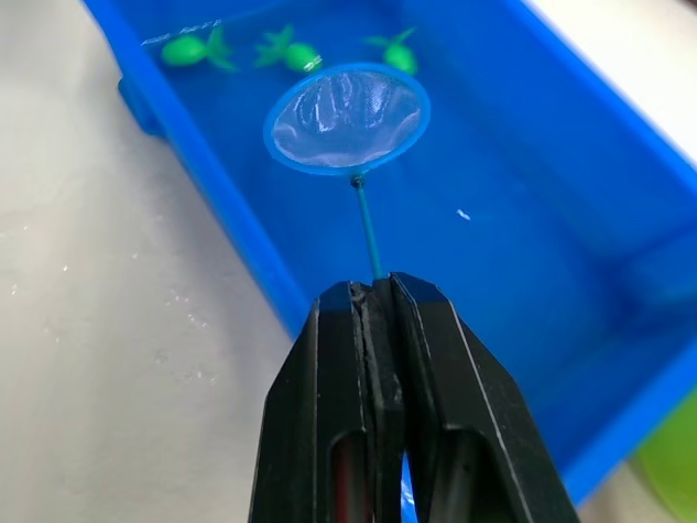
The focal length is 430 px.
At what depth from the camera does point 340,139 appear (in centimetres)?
19.1

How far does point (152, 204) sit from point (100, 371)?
0.09 m

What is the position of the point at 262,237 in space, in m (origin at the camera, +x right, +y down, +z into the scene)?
(-0.035, -0.010, 0.176)

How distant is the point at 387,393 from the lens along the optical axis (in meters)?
0.06

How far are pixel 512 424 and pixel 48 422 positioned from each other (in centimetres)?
20.9

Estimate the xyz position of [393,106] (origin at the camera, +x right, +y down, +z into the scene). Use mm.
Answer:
(20, -69, 190)

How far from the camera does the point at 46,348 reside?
200 millimetres

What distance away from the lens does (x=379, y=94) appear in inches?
7.45

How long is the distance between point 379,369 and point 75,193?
0.23 meters

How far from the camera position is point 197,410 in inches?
7.86

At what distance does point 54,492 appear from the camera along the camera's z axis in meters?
0.18

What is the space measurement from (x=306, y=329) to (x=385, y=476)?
25mm

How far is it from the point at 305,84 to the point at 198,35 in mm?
90

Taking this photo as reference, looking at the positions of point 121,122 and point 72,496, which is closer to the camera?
point 72,496

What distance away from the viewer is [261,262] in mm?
167

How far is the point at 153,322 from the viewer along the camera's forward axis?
0.21 m

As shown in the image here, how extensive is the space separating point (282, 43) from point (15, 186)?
0.17 metres

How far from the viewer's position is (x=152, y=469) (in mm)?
187

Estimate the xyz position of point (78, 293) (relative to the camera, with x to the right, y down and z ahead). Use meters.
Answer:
(-0.135, 0.016, 0.212)

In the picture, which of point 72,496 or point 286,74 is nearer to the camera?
point 72,496
